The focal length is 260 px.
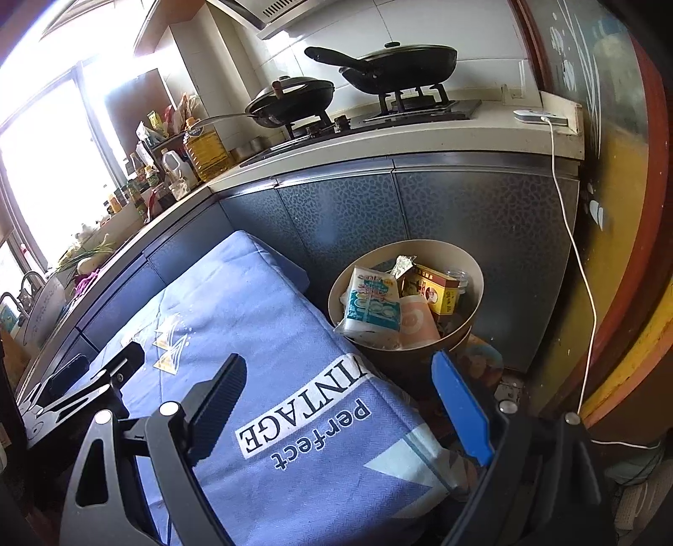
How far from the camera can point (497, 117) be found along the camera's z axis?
1.102 feet

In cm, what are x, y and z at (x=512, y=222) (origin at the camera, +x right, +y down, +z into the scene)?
(32.7, -12.1, 39.4)

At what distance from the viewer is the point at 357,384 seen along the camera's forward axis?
222 mm

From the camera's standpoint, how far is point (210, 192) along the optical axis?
893mm

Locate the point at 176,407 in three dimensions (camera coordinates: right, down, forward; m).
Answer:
(-0.055, 0.041, 0.068)

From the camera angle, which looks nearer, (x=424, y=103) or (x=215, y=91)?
(x=424, y=103)

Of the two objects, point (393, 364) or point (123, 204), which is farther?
point (123, 204)

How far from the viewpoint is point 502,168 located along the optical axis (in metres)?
0.341

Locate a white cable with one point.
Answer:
(576, 251)

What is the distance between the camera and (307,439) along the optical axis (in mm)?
203

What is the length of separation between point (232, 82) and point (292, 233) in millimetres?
963

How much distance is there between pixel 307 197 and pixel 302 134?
30.6 cm

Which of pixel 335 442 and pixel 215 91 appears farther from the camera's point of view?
pixel 215 91

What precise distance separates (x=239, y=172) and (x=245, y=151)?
49.9 centimetres

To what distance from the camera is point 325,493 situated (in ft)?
0.531

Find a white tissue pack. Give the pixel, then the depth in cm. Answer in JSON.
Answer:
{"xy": [372, 304], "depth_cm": 29.4}

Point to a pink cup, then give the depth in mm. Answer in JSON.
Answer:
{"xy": [416, 321], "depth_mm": 305}

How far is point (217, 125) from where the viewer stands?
1.028 m

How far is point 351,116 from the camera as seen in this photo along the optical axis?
0.923 m

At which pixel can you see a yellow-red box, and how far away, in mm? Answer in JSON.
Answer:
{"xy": [435, 289], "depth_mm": 329}

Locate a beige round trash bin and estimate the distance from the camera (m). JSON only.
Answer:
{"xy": [470, 269], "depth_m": 0.335}

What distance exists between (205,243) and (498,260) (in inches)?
39.03
